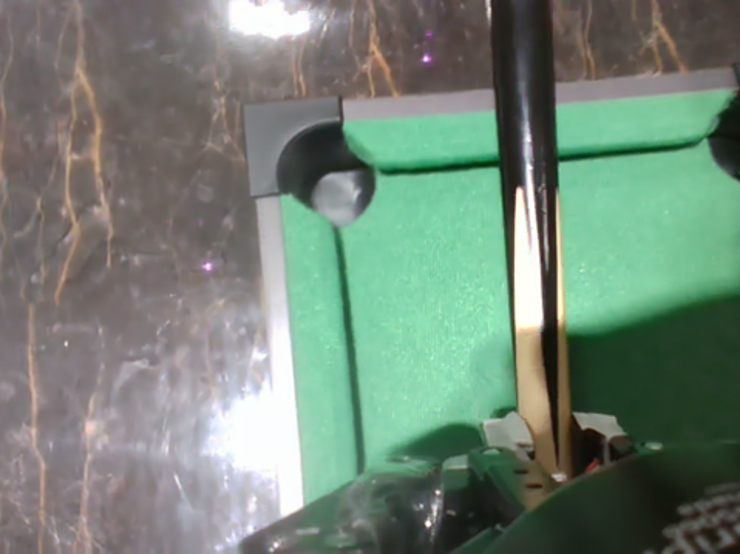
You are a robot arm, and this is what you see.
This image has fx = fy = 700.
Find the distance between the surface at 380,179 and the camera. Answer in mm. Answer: 285 mm
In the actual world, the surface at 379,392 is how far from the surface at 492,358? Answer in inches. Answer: 1.8 in
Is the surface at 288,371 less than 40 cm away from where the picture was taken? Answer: yep
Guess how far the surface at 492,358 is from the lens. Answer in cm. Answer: 27.0 cm
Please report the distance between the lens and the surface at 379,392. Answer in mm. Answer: 269 mm
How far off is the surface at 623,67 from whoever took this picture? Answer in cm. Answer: 35.0 cm
